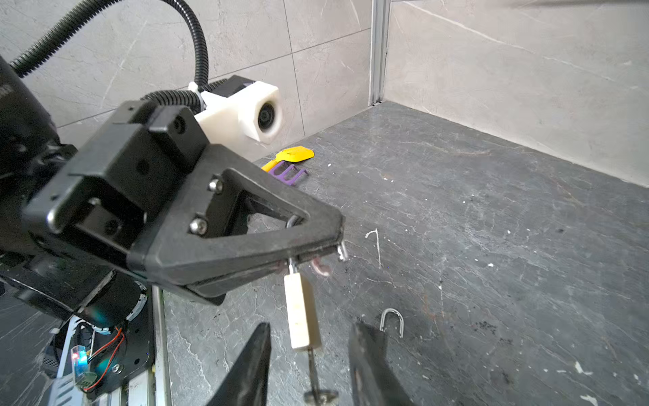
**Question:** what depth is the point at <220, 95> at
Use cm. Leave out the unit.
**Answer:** 15.5

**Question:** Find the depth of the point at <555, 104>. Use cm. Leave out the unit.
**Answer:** 42.4

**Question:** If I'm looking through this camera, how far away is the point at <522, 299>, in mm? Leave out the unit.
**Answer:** 269

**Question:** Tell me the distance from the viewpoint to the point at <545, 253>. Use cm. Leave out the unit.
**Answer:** 30.3

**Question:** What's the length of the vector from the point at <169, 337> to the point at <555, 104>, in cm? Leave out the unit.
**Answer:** 73.7

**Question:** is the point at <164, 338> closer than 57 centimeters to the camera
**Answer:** yes

